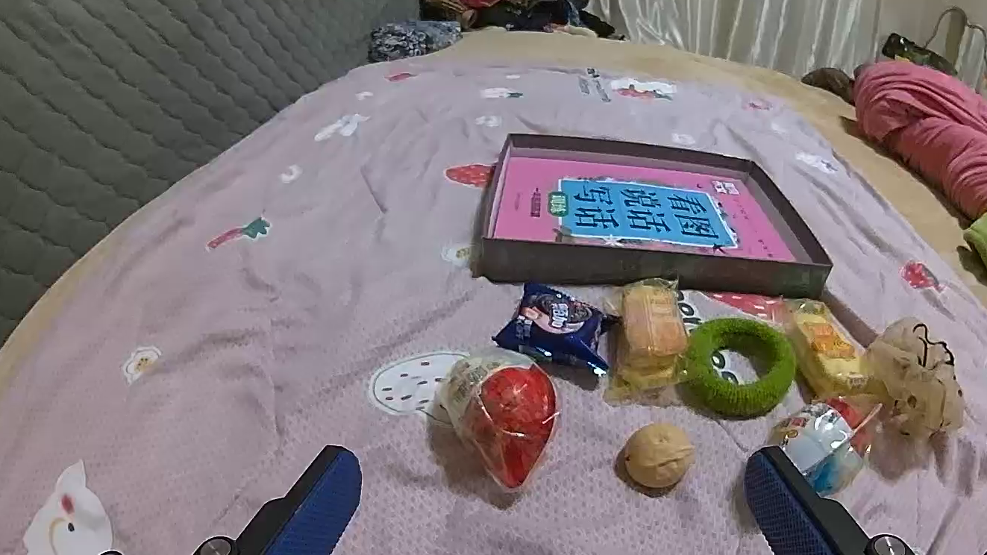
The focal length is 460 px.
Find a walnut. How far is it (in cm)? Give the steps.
Location: (658, 455)
Edges: (635, 489), (677, 426)
Apparent span = sqrt((677 - 635)^2 + (489 - 426)^2) = 76 px
True span ≈ 3.8 cm
Distance = focal length * true span / apparent span = 460 * 3.8 / 76 = 23.0 cm
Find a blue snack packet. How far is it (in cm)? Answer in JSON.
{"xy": [555, 327], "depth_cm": 27.5}
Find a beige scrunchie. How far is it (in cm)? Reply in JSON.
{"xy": [919, 380], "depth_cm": 20.6}
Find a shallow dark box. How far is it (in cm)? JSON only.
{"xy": [642, 268], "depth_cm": 35.2}
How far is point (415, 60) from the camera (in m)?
1.024
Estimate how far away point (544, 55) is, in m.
1.088
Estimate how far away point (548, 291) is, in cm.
32.4
